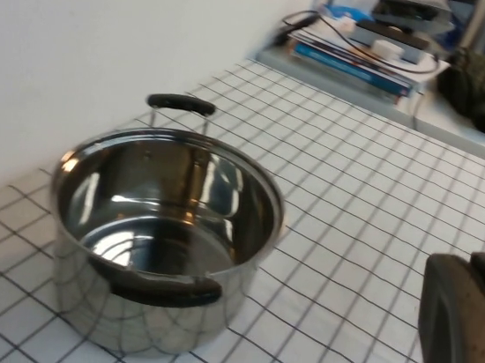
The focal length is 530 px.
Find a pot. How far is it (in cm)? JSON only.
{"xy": [167, 215], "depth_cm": 63.8}
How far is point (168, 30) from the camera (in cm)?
79.8
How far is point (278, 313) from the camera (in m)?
0.605
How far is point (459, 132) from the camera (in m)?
1.075
